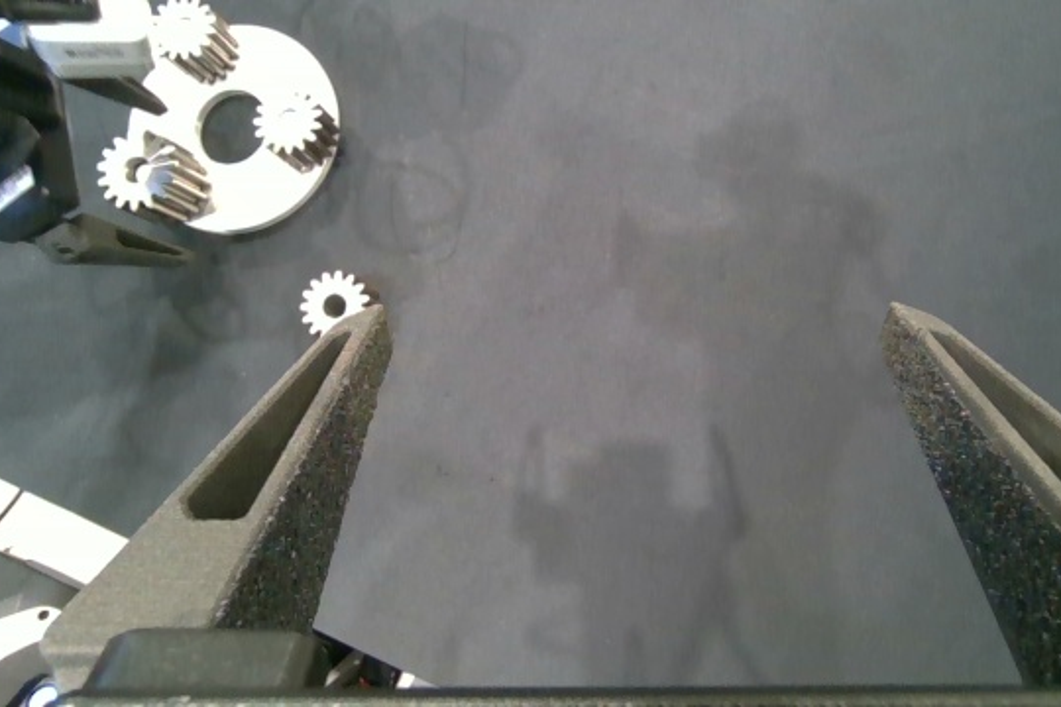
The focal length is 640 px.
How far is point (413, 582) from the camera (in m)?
0.378
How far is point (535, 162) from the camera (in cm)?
40.0
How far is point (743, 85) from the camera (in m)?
0.395
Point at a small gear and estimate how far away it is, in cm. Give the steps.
Position in the image: (335, 297)
Endpoints: (302, 316), (356, 283)
Apparent span = sqrt((356 - 302)^2 + (316 - 283)^2) = 63 px
Real span ≈ 3.7 cm
Distance = focal length * real span / apparent span = 640 * 3.7 / 63 = 37.6 cm
